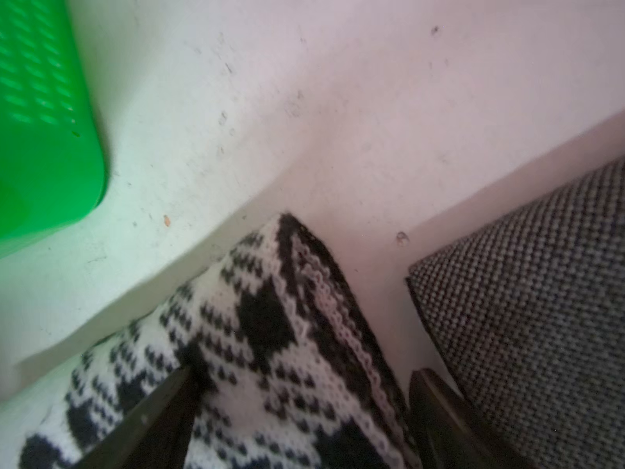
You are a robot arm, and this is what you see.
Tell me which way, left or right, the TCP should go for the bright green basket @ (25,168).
left

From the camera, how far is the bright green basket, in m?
about 0.119 m

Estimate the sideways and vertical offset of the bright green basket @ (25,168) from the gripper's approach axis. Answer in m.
left: 0.131 m; up: 0.060 m

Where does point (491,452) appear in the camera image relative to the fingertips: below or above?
below

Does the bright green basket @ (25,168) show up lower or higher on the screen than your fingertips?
higher

